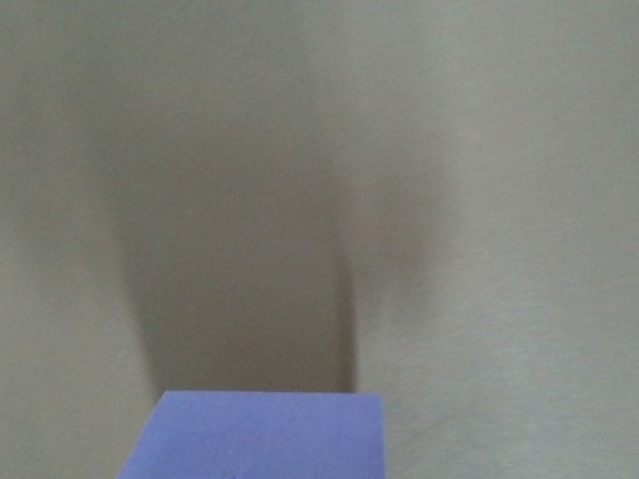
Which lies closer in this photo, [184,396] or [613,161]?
[184,396]

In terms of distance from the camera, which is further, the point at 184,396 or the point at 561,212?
the point at 561,212

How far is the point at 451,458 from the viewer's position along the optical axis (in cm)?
21.4

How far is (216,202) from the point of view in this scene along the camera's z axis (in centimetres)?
20.7

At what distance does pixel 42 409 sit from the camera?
8.78 inches

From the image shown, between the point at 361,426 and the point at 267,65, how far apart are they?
110 mm

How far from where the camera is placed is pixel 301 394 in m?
0.166

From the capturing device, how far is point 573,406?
0.207 meters

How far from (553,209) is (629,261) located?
0.029 m

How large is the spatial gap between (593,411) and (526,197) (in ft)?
0.240

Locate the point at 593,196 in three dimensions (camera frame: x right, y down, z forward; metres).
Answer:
(0.081, -0.013, 0.197)

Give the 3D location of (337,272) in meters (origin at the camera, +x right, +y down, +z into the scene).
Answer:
(0.006, 0.011, 0.207)

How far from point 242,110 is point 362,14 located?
0.045 meters

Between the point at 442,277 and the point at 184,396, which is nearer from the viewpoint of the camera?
the point at 184,396

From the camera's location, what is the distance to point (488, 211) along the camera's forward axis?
0.657ft

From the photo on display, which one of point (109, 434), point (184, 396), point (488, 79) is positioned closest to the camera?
point (184, 396)

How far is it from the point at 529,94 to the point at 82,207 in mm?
143

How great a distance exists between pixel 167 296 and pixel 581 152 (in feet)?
0.446

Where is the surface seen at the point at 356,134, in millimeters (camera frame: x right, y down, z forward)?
(11, -31, 200)

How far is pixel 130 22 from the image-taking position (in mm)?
200

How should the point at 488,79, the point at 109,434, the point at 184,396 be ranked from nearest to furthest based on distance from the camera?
the point at 184,396, the point at 488,79, the point at 109,434

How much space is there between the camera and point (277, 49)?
0.198 meters

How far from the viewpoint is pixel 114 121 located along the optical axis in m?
0.205
